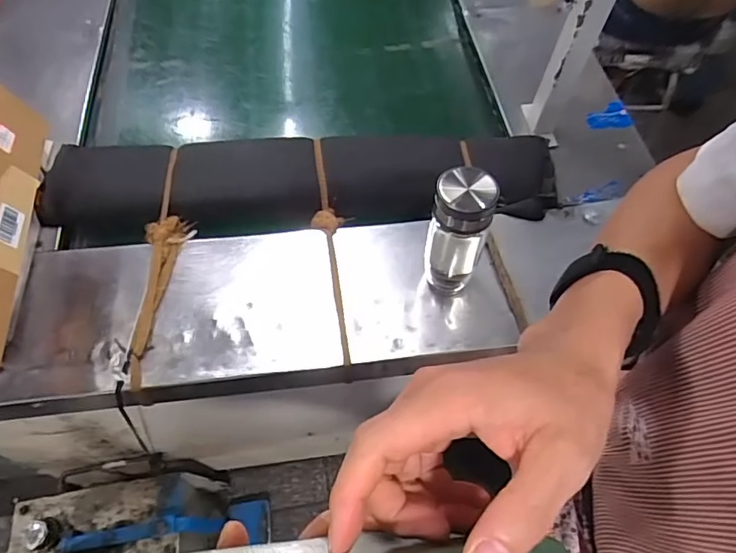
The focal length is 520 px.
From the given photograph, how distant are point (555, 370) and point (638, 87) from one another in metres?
1.415

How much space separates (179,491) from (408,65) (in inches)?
38.40

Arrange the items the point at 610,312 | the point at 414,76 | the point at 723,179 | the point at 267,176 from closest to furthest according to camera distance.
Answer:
1. the point at 610,312
2. the point at 723,179
3. the point at 267,176
4. the point at 414,76

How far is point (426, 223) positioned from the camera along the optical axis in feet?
2.748

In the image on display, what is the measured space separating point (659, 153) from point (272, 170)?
152.6 cm

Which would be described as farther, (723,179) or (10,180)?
(10,180)

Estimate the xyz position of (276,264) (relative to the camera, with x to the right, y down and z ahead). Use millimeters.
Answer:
(-140, -18, 788)

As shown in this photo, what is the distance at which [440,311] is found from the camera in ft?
2.471

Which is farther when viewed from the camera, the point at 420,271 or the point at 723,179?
the point at 420,271

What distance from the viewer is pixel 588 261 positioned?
1.064 ft

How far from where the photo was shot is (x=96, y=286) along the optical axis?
0.758 m

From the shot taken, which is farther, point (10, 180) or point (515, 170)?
point (515, 170)

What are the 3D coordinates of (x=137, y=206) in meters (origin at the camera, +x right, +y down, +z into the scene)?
(-0.362, -0.111, 0.817)

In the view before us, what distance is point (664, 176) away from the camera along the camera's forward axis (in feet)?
1.196

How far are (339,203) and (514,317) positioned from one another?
36.4 centimetres

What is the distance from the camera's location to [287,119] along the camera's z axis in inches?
38.58

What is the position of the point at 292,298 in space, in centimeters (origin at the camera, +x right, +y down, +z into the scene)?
(-11.0, 3.2, 75.5)

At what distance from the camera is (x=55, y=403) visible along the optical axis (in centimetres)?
67.3

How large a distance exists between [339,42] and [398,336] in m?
0.665

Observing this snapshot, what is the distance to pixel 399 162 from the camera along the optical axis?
0.878 meters

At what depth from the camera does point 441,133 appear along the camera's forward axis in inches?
39.18

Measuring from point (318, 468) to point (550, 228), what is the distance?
849mm

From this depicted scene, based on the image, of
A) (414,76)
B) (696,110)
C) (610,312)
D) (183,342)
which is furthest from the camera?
(696,110)
